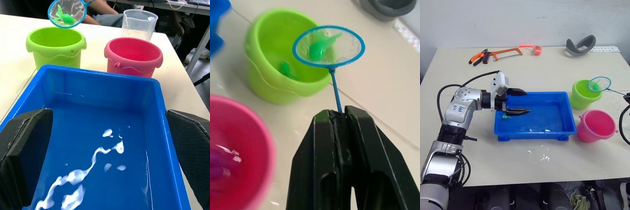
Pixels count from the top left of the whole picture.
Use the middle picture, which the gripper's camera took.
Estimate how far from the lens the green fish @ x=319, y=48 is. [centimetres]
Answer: about 20 cm
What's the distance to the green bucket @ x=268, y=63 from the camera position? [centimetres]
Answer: about 20 cm
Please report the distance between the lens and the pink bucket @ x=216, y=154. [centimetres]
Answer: about 20 cm
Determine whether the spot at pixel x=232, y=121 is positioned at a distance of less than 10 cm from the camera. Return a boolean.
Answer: false
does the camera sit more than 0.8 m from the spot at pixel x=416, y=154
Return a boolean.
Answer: false
